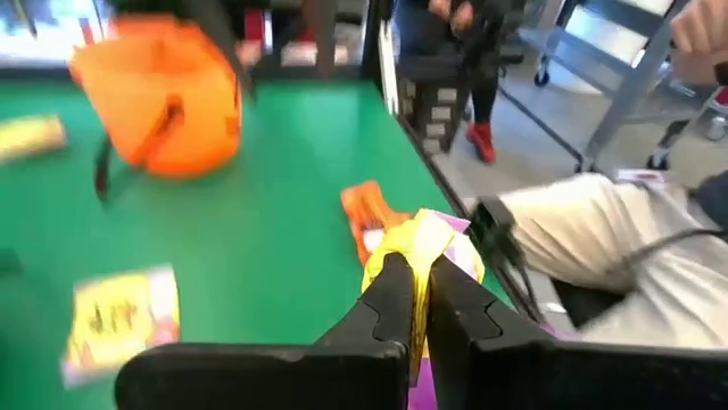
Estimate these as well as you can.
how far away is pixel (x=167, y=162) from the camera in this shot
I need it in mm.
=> 438 millimeters
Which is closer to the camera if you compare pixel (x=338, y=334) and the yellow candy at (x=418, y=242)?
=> pixel (x=338, y=334)
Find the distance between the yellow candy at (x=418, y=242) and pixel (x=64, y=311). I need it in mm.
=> 358 millimeters
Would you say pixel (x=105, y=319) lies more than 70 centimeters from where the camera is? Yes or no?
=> no
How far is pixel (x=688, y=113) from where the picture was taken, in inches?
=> 74.7 inches
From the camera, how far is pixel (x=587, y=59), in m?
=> 2.307 meters
